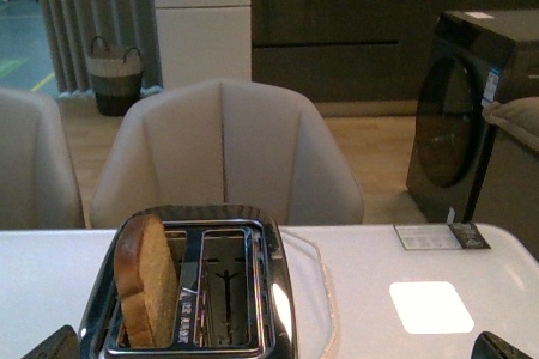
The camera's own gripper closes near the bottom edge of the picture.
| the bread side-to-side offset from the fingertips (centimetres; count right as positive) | -7 |
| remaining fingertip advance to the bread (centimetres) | 21 |
